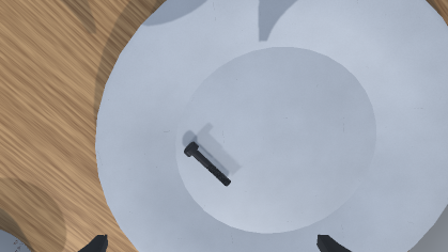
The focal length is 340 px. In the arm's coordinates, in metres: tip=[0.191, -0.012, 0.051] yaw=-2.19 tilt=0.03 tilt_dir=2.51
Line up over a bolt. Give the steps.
Bolt: at (205, 163)
Going straight down, the gripper lands at: (205, 163)
Error right in the image ≈ 0.001 m
Error up in the image ≈ -0.001 m
Image right, in the arm's axes = (cos(yaw), sin(yaw)) = (cos(-2.19), sin(-2.19)) = (-0.580, -0.814)
Image up, in the arm's axes = (-sin(yaw), cos(yaw)) = (0.814, -0.580)
Move = error right × image right + error up × image up = 0.001 × (-0.580, -0.814) + (-0.001) × (0.814, -0.580) = (-0.001, 0.000) m
Target = tip + move = (0.191, -0.012) + (-0.001, 0.000) = (0.190, -0.012) m
Length of the move = √((-0.001)² + 0.000²) = 0.001 m
Already lined up (within 0.02 m)? 0.001 < 0.02, so yes
